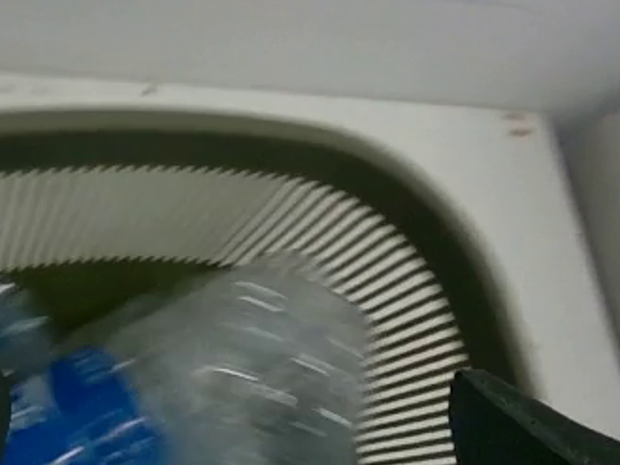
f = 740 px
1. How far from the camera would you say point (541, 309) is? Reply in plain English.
Along the camera's viewing axis, point (541, 309) is 0.716 m out.
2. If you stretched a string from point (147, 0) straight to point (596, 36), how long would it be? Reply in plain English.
The distance from point (147, 0) to point (596, 36) is 0.404 m.
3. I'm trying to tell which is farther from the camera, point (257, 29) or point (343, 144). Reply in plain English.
Comparing how far point (257, 29) and point (343, 144) are from the camera, the farther is point (257, 29).
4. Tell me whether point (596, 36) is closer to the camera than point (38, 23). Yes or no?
no
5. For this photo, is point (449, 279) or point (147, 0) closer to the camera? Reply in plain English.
Of point (449, 279) and point (147, 0), the shallower in depth is point (449, 279).
